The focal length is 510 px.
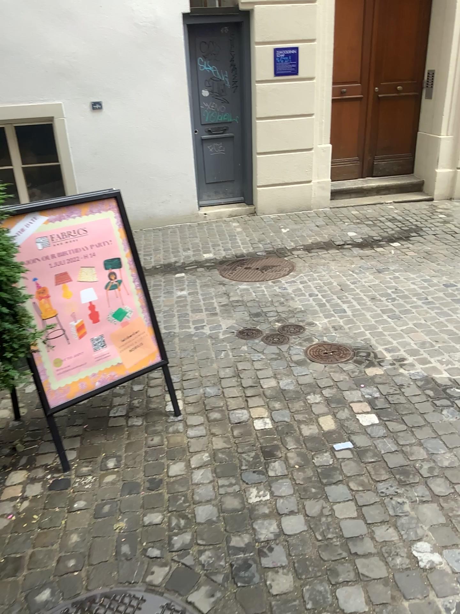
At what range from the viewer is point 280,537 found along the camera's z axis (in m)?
1.85

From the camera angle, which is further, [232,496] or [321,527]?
[232,496]

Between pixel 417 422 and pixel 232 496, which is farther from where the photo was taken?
pixel 417 422

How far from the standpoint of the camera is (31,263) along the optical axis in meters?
2.16

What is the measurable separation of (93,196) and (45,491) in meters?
1.31

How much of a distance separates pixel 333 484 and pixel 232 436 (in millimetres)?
540

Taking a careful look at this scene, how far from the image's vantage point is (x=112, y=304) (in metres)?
2.40

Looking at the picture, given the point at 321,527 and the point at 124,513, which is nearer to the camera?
the point at 321,527

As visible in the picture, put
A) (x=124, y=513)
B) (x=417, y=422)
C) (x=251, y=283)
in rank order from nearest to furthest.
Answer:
(x=124, y=513) → (x=417, y=422) → (x=251, y=283)

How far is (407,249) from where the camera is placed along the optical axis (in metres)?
4.88

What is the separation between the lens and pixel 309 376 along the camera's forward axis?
286 centimetres

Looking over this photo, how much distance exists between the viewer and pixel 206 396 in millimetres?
2754

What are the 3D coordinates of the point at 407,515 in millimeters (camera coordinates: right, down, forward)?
(663, 800, 1896)

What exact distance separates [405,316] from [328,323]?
530 mm

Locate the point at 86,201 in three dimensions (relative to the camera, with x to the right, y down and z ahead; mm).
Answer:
(-652, -451, 2332)

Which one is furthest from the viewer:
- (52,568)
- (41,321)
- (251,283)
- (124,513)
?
(251,283)

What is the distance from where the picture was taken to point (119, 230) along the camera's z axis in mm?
2432

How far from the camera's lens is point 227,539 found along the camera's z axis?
6.07 ft

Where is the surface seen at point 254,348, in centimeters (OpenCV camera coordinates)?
(16, 30, 322)

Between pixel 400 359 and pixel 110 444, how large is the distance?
5.51ft

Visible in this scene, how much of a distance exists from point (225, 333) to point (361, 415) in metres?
1.23

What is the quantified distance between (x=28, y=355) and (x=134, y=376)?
0.56 metres

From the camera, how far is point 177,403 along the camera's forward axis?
2.71 m
